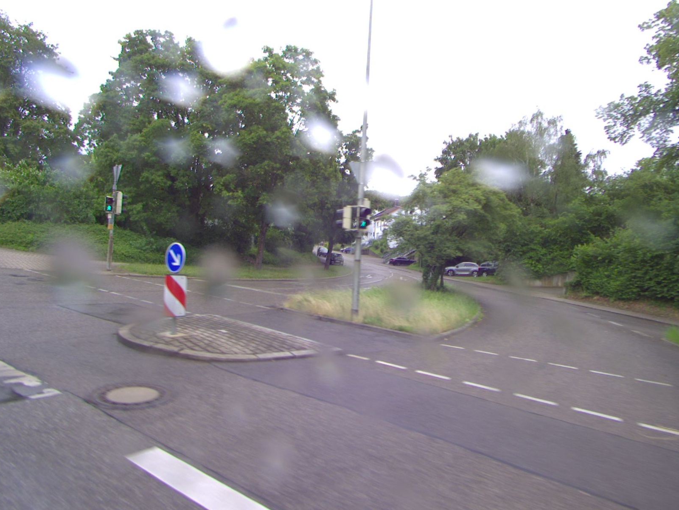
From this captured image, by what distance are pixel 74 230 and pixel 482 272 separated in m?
33.9

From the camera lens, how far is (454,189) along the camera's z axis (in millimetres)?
17830

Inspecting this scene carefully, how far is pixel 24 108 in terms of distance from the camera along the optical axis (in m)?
30.4

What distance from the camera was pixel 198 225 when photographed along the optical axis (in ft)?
98.3

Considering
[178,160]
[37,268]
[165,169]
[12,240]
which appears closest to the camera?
[37,268]

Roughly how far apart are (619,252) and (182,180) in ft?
90.8

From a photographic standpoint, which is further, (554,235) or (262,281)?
(554,235)

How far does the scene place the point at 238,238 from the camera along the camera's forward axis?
32.8 metres

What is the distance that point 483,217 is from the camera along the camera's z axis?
1862cm

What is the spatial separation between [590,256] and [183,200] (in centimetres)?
2692

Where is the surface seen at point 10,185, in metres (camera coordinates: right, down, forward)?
(-16.77, -3.41, 22.29)

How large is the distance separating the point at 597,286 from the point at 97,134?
107ft

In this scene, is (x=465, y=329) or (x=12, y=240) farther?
(x=12, y=240)

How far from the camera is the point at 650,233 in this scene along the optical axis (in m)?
22.5

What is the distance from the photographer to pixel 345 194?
38.8 meters

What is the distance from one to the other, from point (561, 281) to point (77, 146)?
38.5 meters

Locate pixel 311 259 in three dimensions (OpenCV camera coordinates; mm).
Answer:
(-3039, 469, 46775)

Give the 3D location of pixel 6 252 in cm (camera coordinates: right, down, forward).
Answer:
(-1438, -10, 1879)

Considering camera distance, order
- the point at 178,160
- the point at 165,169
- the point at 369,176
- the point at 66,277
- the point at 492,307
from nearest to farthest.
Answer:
1. the point at 369,176
2. the point at 66,277
3. the point at 492,307
4. the point at 178,160
5. the point at 165,169

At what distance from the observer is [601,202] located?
35226 millimetres

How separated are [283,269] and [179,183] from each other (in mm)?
10394

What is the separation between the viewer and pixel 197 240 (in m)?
29.2

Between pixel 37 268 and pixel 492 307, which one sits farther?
pixel 492 307
